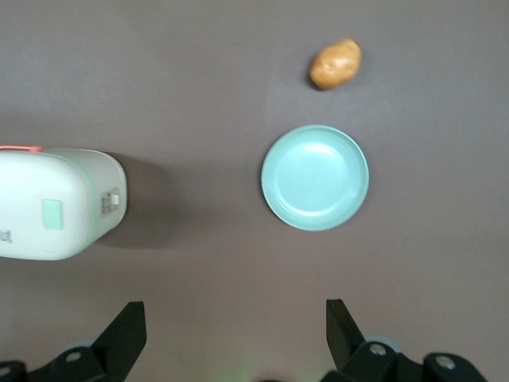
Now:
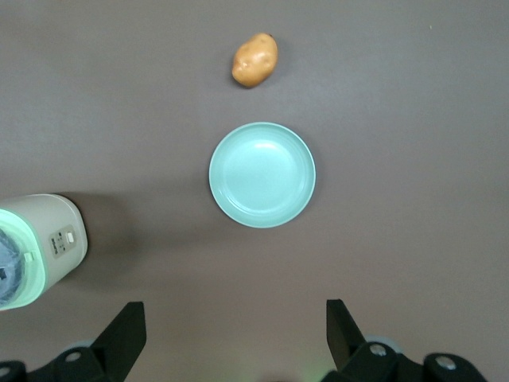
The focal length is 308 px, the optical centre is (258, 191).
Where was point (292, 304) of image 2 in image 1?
[310, 308]
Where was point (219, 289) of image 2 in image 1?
[243, 279]
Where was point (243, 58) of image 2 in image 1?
[327, 60]
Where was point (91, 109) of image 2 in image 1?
[160, 77]
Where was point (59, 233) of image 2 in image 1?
[108, 193]
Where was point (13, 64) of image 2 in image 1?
[94, 16]
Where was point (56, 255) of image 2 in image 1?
[103, 214]
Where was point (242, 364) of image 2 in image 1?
[248, 355]
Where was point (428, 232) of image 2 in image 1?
[458, 266]
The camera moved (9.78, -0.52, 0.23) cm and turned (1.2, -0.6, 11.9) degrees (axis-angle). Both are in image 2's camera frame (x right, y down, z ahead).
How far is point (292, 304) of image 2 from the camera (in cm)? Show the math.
Match in image 1: (310, 308)
Lens distortion: small
Without the rotation = (310, 308) rotated by (-1.2, 0.6, -11.9) degrees = (338, 302)
Shift in x = 338 - 292 = 46 px
Pixels from centre = 338 - 258 = 80 px
Depth = (focal length * move right - pixels from centre * move ahead) / shift = (308 * 9.78 - 80 * 0.23) / 46 = (3012.24 - 18.4) / 46 = 2993.84 / 46 = 65.1 cm
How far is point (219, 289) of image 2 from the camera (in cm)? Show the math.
Match in image 1: (243, 279)
Lens distortion: small
Without the rotation = (243, 279) rotated by (-1.2, 0.6, -11.9) degrees = (265, 287)
Shift in x = 265 - 219 = 46 px
Pixels from centre = 265 - 258 = 7 px
Depth = (focal length * move right - pixels from centre * move ahead) / shift = (308 * 9.78 - 7 * 0.23) / 46 = (3012.24 - 1.61) / 46 = 3010.63 / 46 = 65.4 cm
